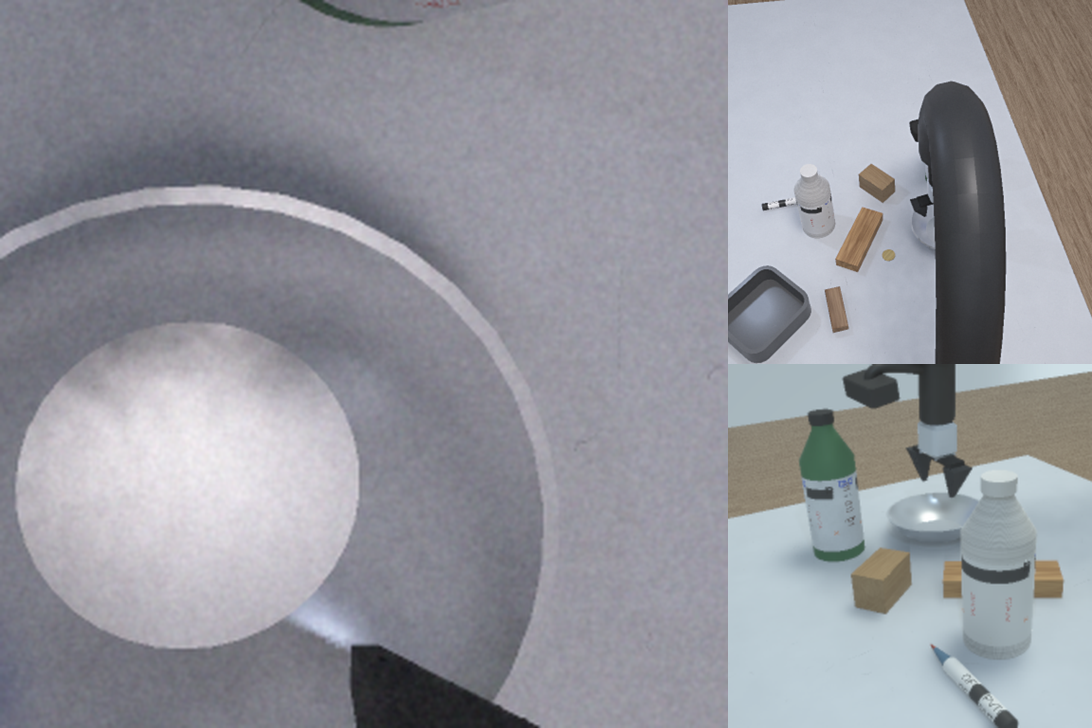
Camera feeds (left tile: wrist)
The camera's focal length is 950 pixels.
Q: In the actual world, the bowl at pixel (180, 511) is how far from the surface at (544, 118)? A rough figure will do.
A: 0.11 meters.
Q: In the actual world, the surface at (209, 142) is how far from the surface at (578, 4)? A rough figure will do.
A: 0.08 meters.
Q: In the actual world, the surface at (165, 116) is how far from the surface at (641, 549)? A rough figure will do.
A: 0.15 meters.
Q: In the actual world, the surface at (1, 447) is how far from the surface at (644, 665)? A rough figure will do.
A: 0.16 meters.
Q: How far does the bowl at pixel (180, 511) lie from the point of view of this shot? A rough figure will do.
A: 0.20 meters.
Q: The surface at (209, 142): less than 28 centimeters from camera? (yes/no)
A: Yes.
